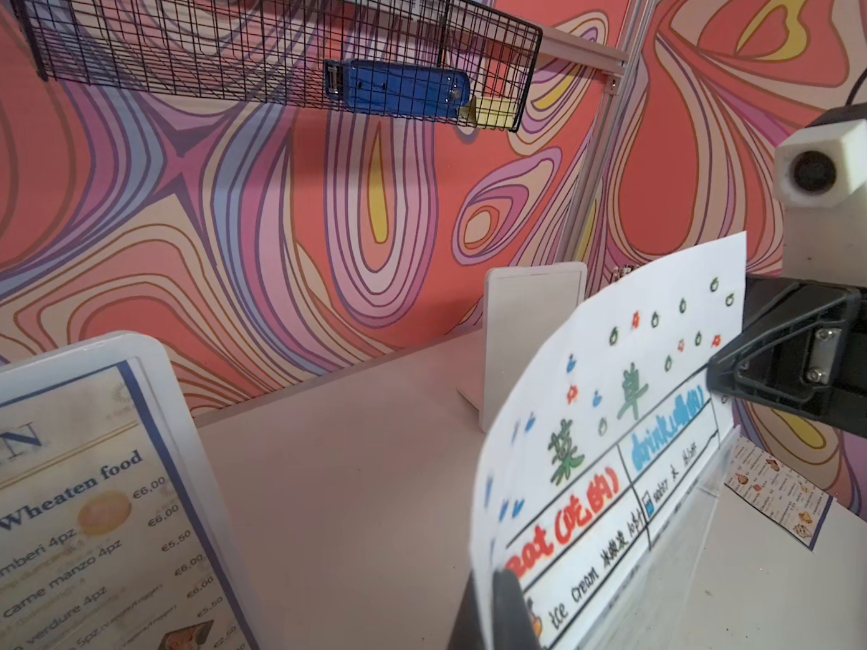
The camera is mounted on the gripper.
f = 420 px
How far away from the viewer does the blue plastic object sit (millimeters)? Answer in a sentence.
The camera sees the blue plastic object at a depth of 335 mm.
